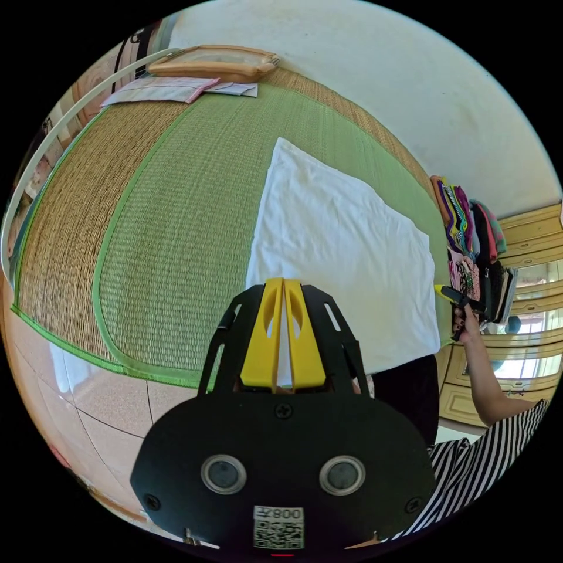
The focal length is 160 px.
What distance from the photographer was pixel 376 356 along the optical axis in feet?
1.081

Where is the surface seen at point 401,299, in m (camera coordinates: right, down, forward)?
(0.334, 0.037, 0.395)

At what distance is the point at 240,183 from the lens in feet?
0.850

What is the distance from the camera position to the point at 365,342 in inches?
12.56

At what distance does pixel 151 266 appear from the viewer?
19.2 cm

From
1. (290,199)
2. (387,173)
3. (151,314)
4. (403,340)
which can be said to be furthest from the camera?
(387,173)

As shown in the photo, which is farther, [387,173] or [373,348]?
[387,173]

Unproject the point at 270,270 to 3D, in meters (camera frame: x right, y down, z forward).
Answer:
(-0.022, -0.026, 0.258)

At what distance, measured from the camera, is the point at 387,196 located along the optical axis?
44.4cm

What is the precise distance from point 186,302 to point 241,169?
0.848 ft

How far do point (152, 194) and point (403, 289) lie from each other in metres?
0.625

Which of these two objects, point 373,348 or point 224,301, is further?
point 373,348

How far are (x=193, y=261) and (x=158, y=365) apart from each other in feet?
0.536

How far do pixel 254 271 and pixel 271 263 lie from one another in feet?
0.099

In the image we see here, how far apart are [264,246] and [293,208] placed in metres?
0.097

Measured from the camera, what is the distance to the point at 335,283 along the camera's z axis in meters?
0.304

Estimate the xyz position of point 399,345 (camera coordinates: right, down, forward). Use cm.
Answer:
(32.3, 16.4, 37.2)

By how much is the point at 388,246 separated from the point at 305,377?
1.510ft

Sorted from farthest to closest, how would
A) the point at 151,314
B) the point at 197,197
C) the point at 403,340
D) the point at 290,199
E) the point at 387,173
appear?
the point at 387,173
the point at 403,340
the point at 290,199
the point at 197,197
the point at 151,314

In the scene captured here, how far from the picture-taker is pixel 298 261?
278mm

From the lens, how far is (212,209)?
23.6cm

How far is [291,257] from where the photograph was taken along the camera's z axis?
27.4 centimetres

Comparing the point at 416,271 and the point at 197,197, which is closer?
the point at 197,197
